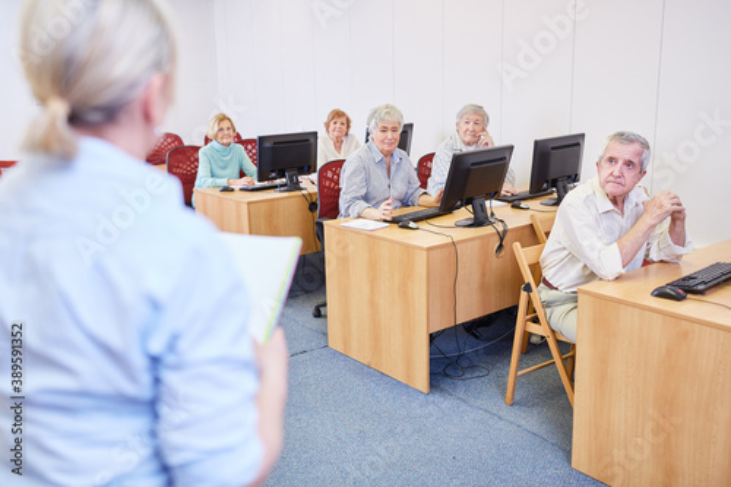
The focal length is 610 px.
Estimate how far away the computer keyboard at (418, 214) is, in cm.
341.8
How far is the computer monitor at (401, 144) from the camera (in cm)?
500.8
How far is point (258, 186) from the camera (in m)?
4.688
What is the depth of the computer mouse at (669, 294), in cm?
203.7
